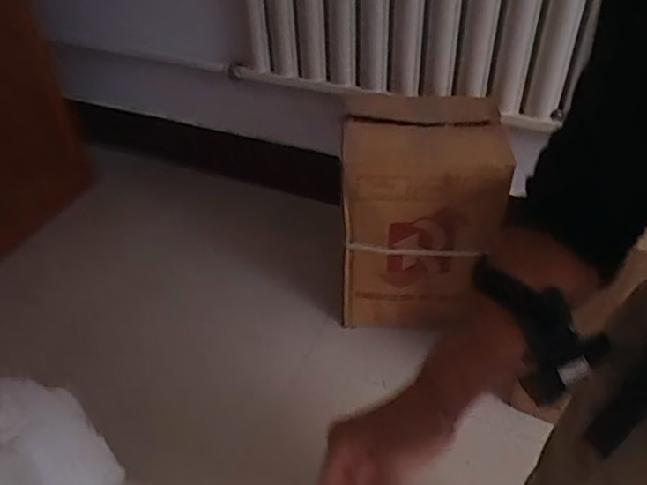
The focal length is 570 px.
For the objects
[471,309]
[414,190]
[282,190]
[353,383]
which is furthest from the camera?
[282,190]

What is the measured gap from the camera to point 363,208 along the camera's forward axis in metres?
1.229

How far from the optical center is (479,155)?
1209 mm

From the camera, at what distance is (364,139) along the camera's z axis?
1.200 metres

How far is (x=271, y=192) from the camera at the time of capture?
199.7 cm

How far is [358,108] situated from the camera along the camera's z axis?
4.273 ft

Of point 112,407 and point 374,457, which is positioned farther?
point 112,407

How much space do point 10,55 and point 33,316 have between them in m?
0.853

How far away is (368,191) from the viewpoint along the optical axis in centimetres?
119.6

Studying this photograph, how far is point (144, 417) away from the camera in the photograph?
6.021 ft

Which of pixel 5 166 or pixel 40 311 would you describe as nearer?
pixel 5 166

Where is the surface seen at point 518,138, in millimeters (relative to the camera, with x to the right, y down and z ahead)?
(430, -228, 1246)

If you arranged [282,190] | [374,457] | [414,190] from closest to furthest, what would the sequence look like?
[374,457] → [414,190] → [282,190]

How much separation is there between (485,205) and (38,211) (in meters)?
1.274

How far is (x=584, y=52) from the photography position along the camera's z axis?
0.351 metres

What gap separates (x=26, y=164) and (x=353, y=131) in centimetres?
93.0

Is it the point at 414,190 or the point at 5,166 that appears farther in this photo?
the point at 5,166

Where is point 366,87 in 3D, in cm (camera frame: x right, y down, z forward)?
(11.9, -43.0, 157.3)

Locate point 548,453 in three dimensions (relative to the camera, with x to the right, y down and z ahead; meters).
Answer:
(0.309, 0.290, 0.778)

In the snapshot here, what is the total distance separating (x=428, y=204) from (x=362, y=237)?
0.170 meters

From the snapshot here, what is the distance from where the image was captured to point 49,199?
1.695 meters

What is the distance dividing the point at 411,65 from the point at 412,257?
0.618 meters

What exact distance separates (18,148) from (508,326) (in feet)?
4.723
